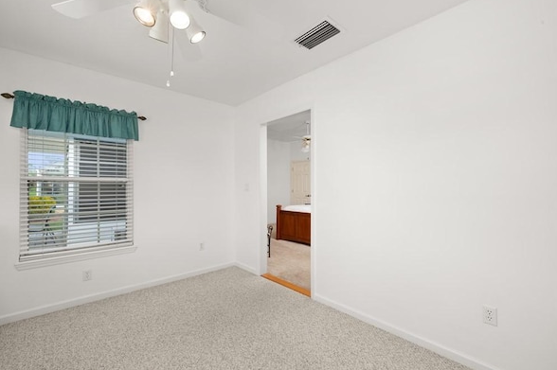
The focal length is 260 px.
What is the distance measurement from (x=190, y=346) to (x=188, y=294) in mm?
1096

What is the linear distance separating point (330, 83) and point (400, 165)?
3.95 feet

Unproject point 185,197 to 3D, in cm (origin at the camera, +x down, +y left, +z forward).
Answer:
(18, 134, 379)

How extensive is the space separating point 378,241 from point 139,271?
2.94 m

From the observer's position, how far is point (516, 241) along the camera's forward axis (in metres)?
1.65

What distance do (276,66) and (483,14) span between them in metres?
1.87

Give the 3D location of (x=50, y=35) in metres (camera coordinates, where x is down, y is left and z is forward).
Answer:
(-1.33, 2.02, 2.39)

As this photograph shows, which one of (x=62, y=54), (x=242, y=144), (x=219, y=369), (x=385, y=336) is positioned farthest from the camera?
(x=242, y=144)

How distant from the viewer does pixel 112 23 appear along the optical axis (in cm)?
219

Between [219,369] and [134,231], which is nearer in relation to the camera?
[219,369]

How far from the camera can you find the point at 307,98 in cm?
308

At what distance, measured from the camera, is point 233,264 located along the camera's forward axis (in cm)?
429

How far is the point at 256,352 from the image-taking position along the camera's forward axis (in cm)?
205

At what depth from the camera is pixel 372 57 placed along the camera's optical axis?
96.2 inches

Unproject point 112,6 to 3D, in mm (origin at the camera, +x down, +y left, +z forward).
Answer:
(-1037, 960, 1547)

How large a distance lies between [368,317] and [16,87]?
4096 mm

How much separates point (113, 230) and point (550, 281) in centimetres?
402

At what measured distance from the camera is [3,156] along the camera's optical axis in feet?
8.41

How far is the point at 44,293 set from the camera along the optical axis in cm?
276

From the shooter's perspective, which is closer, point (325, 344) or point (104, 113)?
point (325, 344)

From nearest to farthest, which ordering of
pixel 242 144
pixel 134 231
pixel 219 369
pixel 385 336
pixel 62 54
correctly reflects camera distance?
pixel 219 369 < pixel 385 336 < pixel 62 54 < pixel 134 231 < pixel 242 144

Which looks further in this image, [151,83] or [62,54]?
[151,83]

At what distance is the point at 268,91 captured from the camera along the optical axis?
3667 mm
